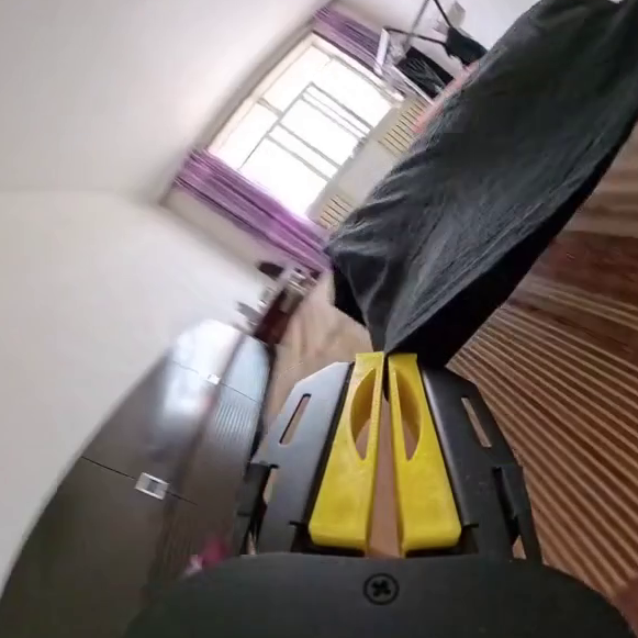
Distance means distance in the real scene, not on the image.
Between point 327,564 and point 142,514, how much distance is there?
4.580 feet

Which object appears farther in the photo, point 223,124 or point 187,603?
point 223,124

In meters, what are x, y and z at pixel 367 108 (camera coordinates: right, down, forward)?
(0.694, -3.775, 4.848)

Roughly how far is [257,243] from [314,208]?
114.8 cm

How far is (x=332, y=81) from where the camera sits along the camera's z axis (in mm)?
4728

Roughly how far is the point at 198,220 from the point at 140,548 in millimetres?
5197

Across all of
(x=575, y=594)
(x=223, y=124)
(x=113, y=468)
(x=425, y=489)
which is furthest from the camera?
(x=223, y=124)

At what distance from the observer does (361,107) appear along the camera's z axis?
4.851 meters

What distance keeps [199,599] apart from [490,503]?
0.218 ft

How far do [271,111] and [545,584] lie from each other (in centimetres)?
620.4

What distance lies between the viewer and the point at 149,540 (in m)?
0.917

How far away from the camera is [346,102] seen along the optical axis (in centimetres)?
483.7

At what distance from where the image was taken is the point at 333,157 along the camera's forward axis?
513.8cm

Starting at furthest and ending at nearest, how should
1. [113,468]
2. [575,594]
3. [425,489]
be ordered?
1. [113,468]
2. [425,489]
3. [575,594]

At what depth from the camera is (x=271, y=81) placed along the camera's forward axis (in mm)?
4718

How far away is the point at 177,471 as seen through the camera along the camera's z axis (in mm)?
1295

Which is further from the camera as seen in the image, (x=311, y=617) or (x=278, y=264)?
(x=278, y=264)

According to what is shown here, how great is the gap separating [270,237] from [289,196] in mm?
835

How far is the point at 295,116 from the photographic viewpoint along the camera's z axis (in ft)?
16.202

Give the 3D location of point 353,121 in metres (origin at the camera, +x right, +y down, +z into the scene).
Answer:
(0.461, -3.509, 4.935)

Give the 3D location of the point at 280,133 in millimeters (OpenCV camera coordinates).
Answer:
(-780, -3252, 5026)

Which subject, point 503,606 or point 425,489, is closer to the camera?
point 503,606

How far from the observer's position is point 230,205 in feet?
16.653
